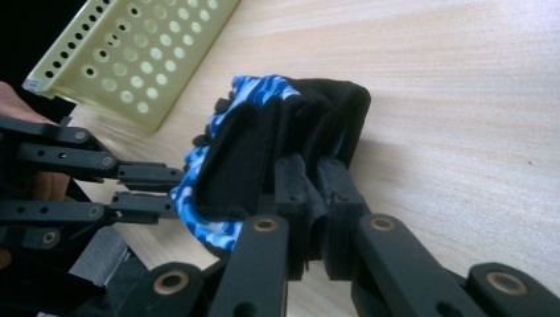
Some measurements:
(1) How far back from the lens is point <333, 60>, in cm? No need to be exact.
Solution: 17 centimetres
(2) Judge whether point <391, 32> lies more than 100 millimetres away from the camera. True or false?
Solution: True
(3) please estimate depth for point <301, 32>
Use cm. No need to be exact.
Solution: 21 centimetres
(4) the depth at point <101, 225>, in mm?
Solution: 154 millimetres
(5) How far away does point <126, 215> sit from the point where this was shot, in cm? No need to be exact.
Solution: 16 centimetres
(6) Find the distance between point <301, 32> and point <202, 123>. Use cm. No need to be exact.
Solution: 10 centimetres
